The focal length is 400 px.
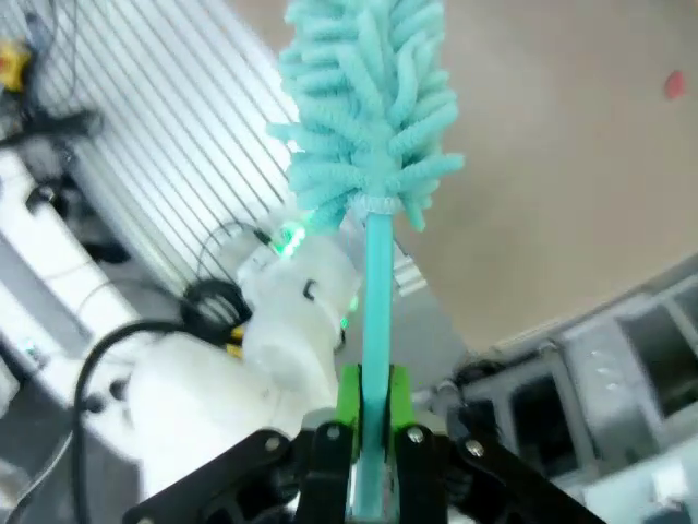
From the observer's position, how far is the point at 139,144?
1.965 feet

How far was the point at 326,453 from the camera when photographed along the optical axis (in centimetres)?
9.2

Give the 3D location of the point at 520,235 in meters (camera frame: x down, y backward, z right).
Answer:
(-0.040, -0.411, 0.200)

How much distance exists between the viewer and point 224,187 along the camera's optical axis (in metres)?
0.617

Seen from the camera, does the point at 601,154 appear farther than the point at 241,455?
Yes

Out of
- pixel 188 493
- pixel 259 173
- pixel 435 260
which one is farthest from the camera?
pixel 259 173

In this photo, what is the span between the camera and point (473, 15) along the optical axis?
1.000 ft

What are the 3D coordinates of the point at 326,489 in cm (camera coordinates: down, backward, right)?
(4.9, -8.0, -0.3)

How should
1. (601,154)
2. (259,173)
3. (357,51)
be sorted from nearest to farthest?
(357,51) → (601,154) → (259,173)

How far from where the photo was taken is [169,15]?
472 mm

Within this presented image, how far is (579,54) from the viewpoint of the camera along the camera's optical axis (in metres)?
0.295

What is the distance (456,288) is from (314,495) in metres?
0.414

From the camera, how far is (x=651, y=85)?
28.4 centimetres

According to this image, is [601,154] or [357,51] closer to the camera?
[357,51]

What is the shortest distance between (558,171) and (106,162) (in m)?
0.713

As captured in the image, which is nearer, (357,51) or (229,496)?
(229,496)

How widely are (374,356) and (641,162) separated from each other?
402 millimetres

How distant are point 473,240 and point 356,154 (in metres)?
0.339

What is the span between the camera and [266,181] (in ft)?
1.950

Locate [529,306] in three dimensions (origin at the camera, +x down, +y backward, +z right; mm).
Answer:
(43, -456, 235)

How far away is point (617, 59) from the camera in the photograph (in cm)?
28.4

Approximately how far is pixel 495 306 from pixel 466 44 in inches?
11.95

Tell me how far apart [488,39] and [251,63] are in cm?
33.0
